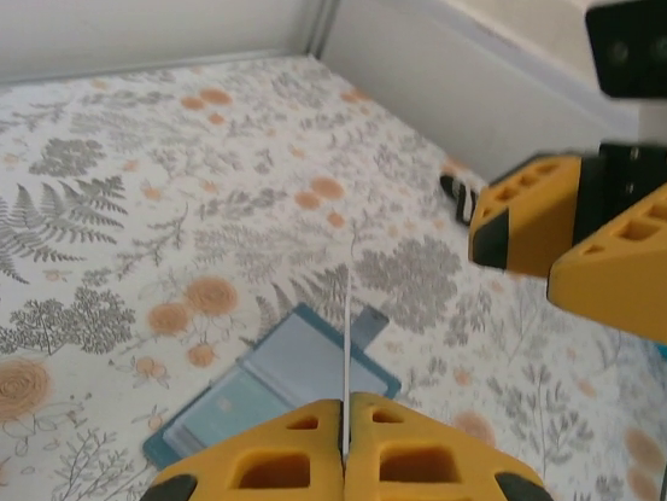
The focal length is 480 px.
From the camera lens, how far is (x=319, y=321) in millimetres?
382

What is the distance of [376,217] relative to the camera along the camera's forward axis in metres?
0.542

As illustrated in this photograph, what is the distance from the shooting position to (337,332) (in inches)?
14.94

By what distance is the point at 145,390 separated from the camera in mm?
315

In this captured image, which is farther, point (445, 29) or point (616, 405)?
point (445, 29)

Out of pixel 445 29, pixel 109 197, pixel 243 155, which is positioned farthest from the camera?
pixel 445 29

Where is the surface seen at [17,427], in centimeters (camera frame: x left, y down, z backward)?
(18.4, 10.3, -27.5)

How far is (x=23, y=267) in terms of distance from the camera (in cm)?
34.9

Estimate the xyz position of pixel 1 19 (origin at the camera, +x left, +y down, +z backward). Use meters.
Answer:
(0.357, -0.248, -0.504)

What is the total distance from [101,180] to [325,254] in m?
0.220

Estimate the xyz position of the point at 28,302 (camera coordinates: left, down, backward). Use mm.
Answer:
(214, 36, -331)

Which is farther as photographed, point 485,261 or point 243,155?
point 243,155

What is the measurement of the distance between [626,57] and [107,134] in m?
0.466

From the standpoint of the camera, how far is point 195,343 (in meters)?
0.353

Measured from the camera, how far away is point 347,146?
0.636 meters

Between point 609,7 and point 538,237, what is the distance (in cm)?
9.1

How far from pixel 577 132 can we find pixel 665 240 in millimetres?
635

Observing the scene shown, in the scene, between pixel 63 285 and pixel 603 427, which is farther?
pixel 603 427

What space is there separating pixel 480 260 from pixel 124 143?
42.1 cm

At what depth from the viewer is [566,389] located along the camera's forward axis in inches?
17.66

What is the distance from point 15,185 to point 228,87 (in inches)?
12.65

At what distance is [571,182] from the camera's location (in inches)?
7.85

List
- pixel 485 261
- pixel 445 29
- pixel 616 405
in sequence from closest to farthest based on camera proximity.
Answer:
1. pixel 485 261
2. pixel 616 405
3. pixel 445 29
